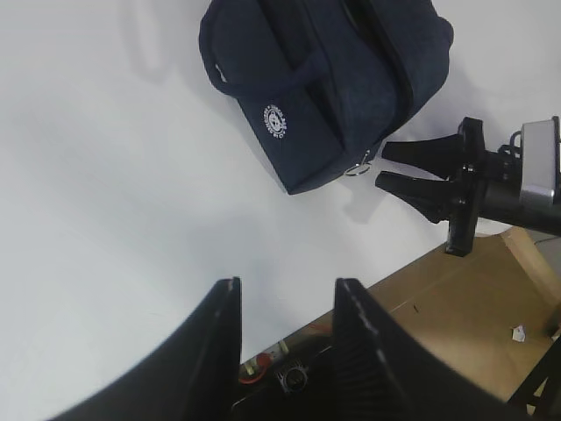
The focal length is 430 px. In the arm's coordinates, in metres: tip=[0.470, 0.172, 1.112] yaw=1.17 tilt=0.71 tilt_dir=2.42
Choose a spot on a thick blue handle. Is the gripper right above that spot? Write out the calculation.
Thick blue handle: pixel (314, 67)
Spot straight below the gripper: (196, 329)
Gap right in the image ≈ 0.058 m
Gap up in the image ≈ 0.183 m
Image right, in the arm's axes = (cos(yaw), sin(yaw)) = (cos(1.17), sin(1.17)) = (0.390, 0.921)
Image up, in the arm's axes = (-sin(yaw), cos(yaw)) = (-0.921, 0.390)
Move = gap right × image right + gap up × image up = 0.058 × (0.390, 0.921) + 0.183 × (-0.921, 0.390) = (-0.146, 0.125) m
New position = tip + move = (0.470, 0.172) + (-0.146, 0.125) = (0.324, 0.297) m
Length of the move = √((-0.146)² + 0.125²) = 0.192 m
Lined up (within 0.02 m)? 0.192 ≥ 0.02, so no
